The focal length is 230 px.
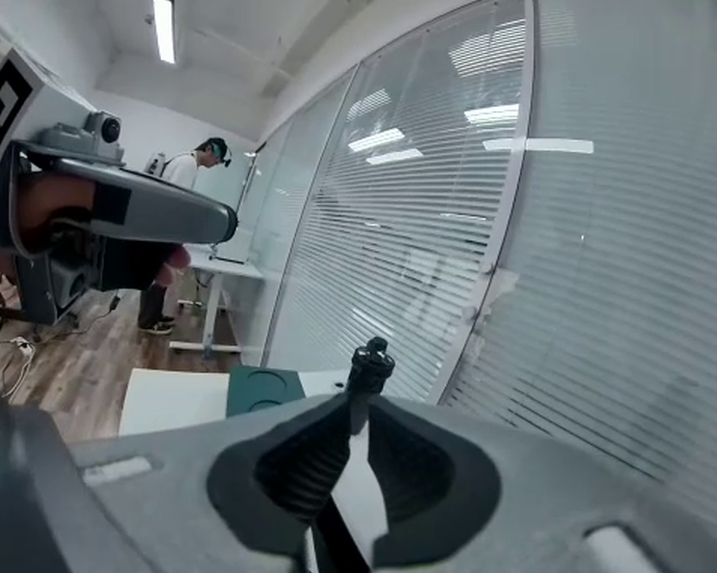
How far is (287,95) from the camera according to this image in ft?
6.977

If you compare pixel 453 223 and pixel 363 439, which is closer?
pixel 363 439

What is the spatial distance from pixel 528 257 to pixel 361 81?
131.7cm

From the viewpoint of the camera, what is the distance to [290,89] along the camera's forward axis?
2127 mm

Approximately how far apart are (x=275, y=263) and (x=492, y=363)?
1320 millimetres

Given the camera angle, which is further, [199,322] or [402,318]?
[199,322]

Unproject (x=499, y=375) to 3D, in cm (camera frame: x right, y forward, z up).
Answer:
(27.9, 39.4, -17.6)

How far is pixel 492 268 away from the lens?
43.8 centimetres

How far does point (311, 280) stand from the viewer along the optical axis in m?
1.029

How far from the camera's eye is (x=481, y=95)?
19.78 inches

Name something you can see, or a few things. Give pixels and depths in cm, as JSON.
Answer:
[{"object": "lid", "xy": [263, 390], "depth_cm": 39.8}]

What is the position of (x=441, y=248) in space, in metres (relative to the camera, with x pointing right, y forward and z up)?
(0.210, 0.557, 0.095)

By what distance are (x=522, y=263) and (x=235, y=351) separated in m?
1.969

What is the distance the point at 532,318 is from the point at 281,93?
3.658 metres

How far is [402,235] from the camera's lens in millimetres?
666

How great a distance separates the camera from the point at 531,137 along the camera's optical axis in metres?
0.396

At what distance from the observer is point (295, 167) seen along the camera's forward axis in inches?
58.31

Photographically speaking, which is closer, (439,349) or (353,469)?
(353,469)
